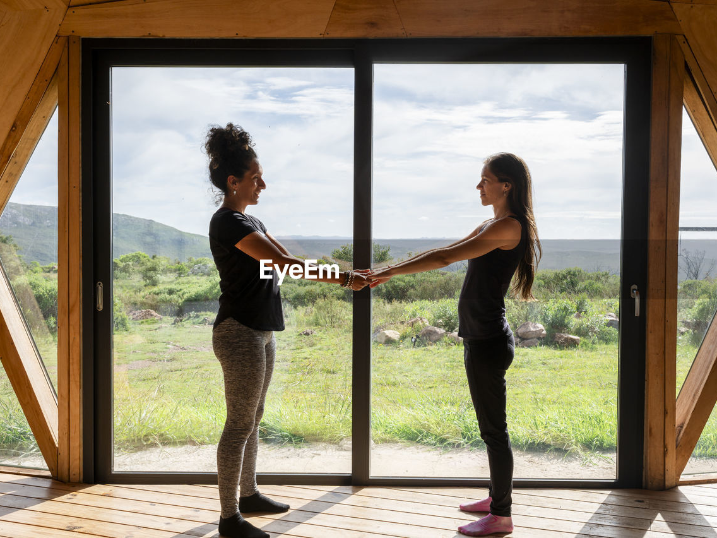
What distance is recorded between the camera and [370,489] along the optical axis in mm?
2845

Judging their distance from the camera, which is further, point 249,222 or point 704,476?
point 704,476

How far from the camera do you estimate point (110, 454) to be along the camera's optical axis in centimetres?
295

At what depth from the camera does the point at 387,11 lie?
2.78 meters

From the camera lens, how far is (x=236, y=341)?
225cm

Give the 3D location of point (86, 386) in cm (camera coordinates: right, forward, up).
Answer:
(-150, 291, -65)

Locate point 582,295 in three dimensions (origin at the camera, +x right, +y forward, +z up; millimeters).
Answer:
(1247, 2916, -146)

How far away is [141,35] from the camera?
2.83 metres

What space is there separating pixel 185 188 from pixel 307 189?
68 centimetres

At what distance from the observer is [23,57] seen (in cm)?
282

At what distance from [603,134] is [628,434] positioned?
1.66 metres

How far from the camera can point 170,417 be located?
2968 millimetres

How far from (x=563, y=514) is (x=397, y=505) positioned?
0.81 m

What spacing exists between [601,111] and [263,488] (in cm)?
277

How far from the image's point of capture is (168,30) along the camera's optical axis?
9.24ft

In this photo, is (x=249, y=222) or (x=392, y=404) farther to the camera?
(x=392, y=404)

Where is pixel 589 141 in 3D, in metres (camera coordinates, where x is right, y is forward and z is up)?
(1.28, 2.88, 0.70)

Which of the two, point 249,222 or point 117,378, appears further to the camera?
point 117,378

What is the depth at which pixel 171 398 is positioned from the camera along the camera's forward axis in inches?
117

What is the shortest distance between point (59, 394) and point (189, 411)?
2.32 ft

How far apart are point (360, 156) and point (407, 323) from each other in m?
0.96
